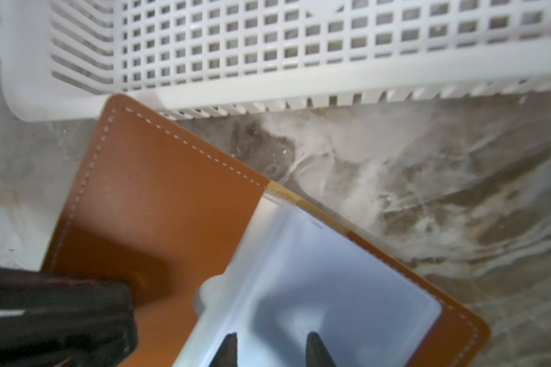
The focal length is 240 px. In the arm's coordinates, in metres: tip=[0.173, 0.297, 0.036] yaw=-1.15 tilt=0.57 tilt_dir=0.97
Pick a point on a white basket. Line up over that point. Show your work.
White basket: at (202, 58)
Where the gripper would land: (278, 331)
Gap right in the image ≈ -0.037 m
Gap up in the image ≈ 0.122 m
Image right, in the arm's axes = (cos(yaw), sin(yaw)) = (cos(-1.15), sin(-1.15)) = (0.408, -0.913)
Image up, in the arm's axes = (-sin(yaw), cos(yaw)) = (0.913, 0.408)
Move = gap right · image right + gap up · image up = -0.037 · (0.408, -0.913) + 0.122 · (0.913, 0.408) = (0.096, 0.084) m
Target = tip + move = (0.173, 0.297) + (0.096, 0.084) = (0.269, 0.381) m
Distance to move = √(0.096² + 0.084²) = 0.128 m
Lined up before the move (within 0.02 m)? 0.128 ≥ 0.02, so no
